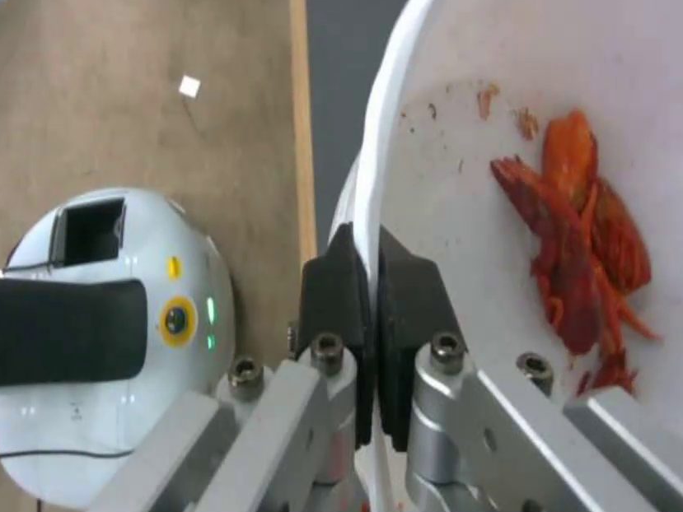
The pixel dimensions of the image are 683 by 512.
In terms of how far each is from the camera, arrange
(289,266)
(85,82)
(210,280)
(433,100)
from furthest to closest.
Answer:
(85,82) > (289,266) > (210,280) > (433,100)

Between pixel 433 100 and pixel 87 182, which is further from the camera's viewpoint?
pixel 87 182

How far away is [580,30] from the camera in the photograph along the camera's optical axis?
0.18 meters

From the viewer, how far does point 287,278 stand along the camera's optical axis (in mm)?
1162

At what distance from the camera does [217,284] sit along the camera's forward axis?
964mm

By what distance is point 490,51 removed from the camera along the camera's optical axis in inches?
7.02

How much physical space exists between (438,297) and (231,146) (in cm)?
119.9

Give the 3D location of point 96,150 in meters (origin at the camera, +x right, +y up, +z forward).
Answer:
(-0.791, 0.256, 1.255)

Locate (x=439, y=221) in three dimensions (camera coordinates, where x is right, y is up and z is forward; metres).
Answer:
(0.045, 0.012, 0.186)

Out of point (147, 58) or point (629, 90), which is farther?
point (147, 58)

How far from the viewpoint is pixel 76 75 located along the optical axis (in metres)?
1.31

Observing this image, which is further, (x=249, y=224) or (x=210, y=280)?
(x=249, y=224)

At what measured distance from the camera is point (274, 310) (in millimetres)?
1151

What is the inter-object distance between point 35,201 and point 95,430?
29.38 inches

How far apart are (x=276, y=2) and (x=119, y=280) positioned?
83.1 centimetres

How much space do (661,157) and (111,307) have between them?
3.072ft

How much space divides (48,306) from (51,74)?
89.0cm

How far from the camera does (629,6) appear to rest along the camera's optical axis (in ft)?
0.58

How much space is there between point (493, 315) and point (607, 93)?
3.91 inches

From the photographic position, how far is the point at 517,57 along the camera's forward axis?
184 millimetres

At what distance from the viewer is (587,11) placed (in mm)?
179

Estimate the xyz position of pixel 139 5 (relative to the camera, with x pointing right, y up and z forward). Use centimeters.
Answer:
(-68.8, 64.1, 132.6)

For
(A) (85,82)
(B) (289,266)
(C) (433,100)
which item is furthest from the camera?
(A) (85,82)
